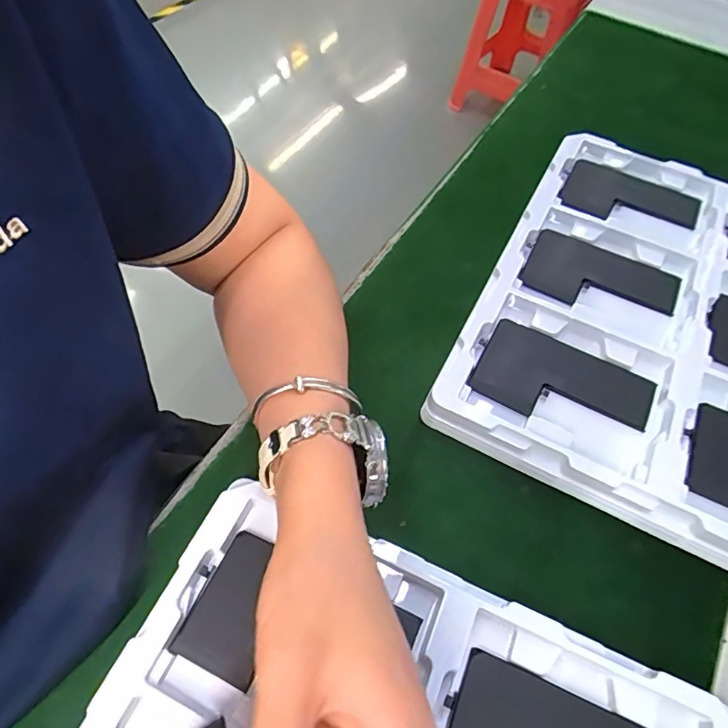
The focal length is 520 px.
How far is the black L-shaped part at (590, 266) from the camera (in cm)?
38.0
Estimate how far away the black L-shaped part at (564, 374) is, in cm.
33.2
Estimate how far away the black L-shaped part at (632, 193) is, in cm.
42.6
